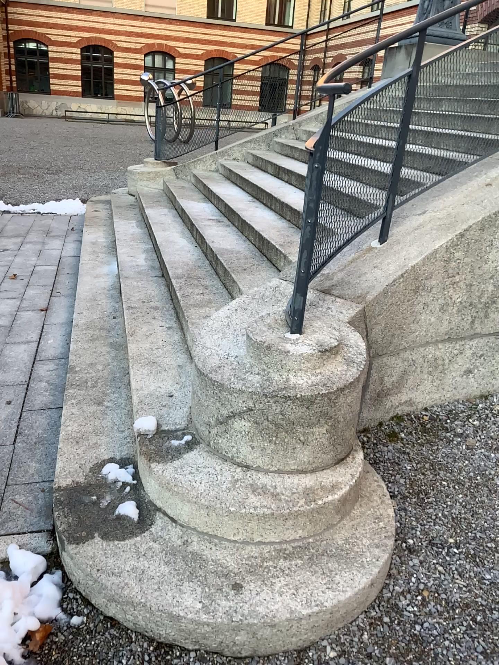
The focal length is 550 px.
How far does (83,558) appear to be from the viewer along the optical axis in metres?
1.84

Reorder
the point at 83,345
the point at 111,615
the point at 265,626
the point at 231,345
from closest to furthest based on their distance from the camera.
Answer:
the point at 265,626, the point at 111,615, the point at 231,345, the point at 83,345

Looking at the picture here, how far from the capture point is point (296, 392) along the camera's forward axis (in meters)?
1.94

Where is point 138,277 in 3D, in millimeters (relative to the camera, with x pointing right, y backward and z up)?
(-827, -4109, 353)

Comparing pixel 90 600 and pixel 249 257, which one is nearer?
pixel 90 600

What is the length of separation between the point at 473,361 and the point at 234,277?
148cm

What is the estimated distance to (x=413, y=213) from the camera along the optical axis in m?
2.94

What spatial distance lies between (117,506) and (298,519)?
2.17ft

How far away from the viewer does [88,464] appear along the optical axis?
7.43ft

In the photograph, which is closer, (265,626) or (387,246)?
(265,626)

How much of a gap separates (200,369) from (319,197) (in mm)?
955

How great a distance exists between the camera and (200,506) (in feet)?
6.22

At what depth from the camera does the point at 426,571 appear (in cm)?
201

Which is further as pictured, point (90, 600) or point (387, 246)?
point (387, 246)

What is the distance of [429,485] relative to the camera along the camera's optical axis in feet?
8.06

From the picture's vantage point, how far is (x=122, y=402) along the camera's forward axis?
2689 mm

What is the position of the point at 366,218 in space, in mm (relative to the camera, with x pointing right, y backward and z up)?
(579, -2701, 526)

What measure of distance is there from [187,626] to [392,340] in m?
1.66

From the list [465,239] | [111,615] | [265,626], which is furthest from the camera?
[465,239]

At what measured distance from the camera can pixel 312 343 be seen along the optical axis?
2.06m

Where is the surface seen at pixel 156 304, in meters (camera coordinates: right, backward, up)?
(-0.59, -3.53, 0.14)

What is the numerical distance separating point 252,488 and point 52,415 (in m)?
1.30

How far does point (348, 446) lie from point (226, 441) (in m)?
0.48
